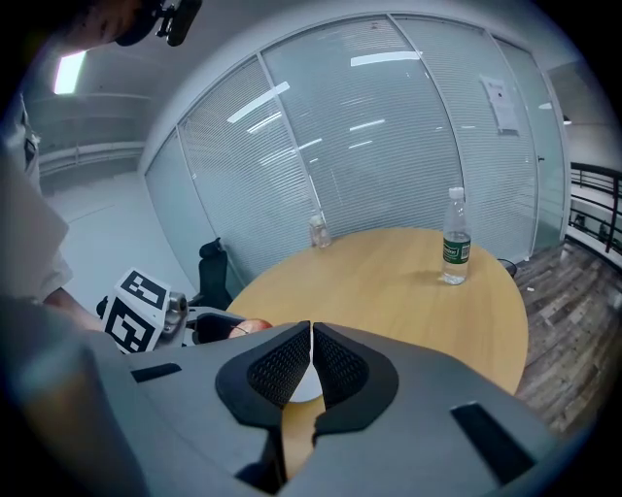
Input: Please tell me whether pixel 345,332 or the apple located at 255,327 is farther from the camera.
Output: apple located at 255,327
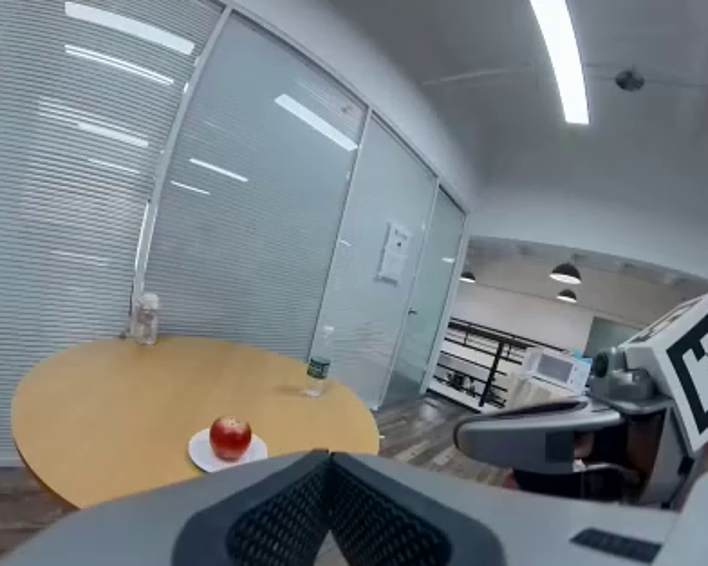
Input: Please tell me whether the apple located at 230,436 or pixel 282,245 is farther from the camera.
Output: pixel 282,245
